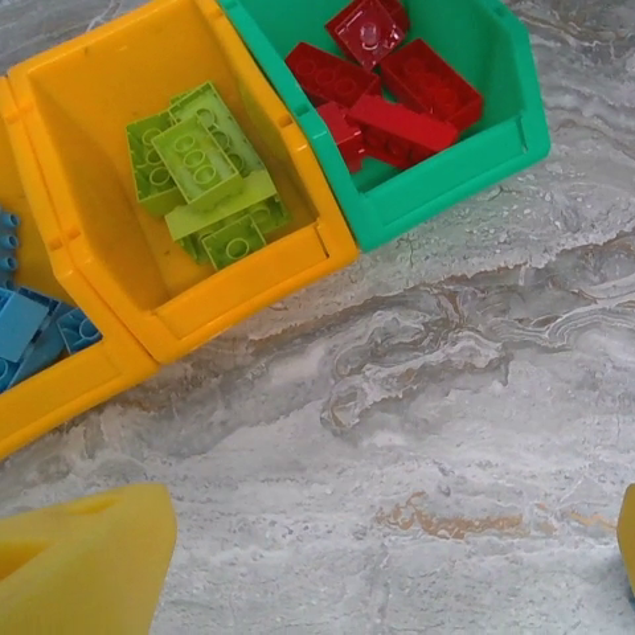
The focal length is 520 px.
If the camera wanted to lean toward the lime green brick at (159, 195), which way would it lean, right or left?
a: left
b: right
a: left
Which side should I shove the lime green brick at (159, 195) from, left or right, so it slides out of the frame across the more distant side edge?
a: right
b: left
b: left
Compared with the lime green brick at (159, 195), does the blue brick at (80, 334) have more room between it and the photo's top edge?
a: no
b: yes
b: yes
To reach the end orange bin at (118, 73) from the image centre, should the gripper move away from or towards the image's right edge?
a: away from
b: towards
a: away from
